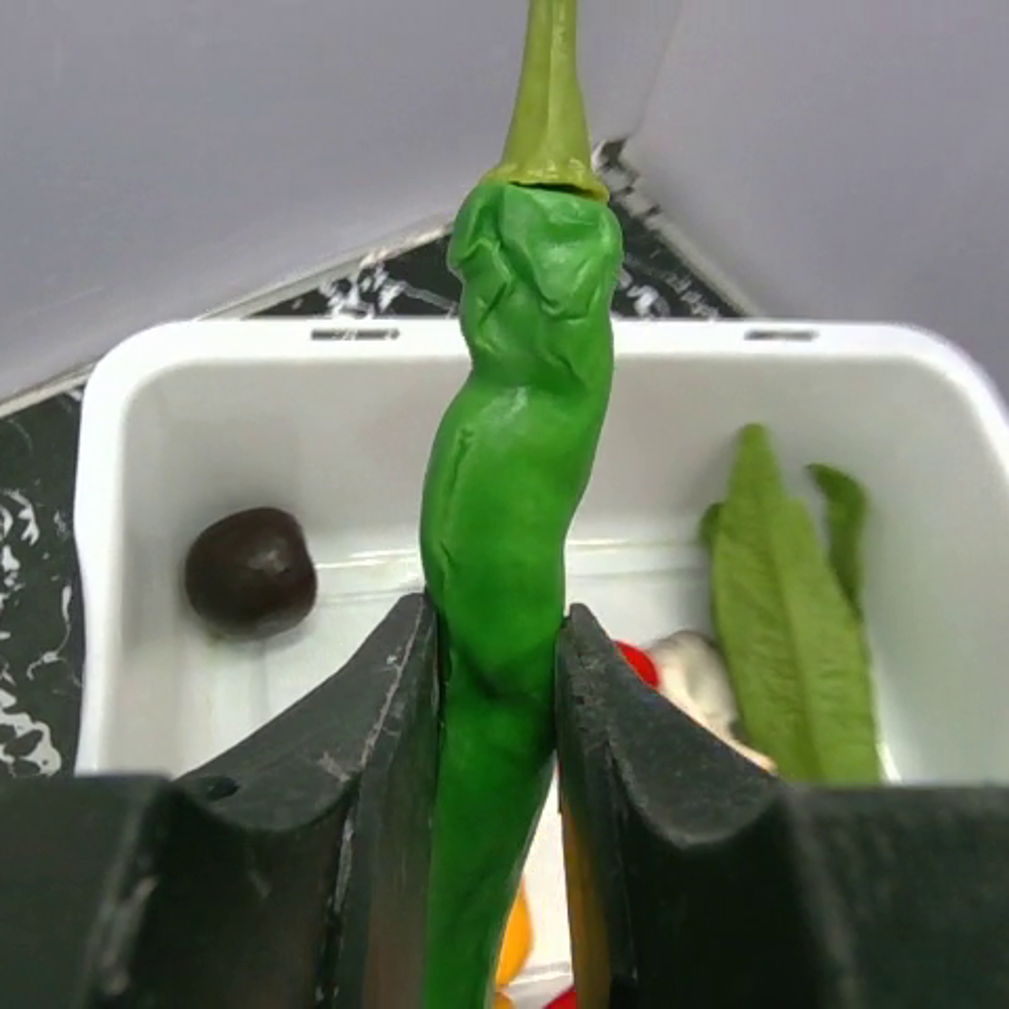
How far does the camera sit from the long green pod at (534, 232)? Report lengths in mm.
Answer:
115 millimeters
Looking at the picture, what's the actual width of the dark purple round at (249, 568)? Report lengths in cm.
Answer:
5.9 centimeters
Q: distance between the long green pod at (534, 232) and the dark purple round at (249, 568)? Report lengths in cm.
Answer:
34.3 centimeters
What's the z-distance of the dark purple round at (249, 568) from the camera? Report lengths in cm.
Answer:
42.8 centimeters
